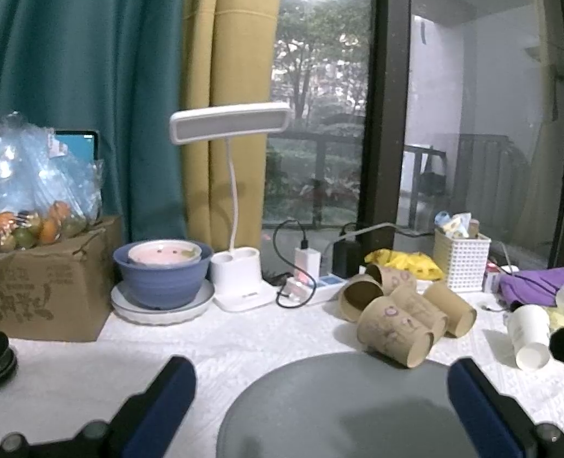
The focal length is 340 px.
| estimated 3D distance, the surface at [219, 72] to the surface at [375, 117] | 36.4 cm. |
| the surface at [178, 130] z distance from camera | 38.8 cm. |
| distance from camera to the surface at [202, 78] | 48.7 cm. |
| the surface at [219, 72] depth (from camera) | 49.3 cm. |
| the surface at [375, 117]-the surface at [197, 132] closer to camera | The surface at [197, 132]. |
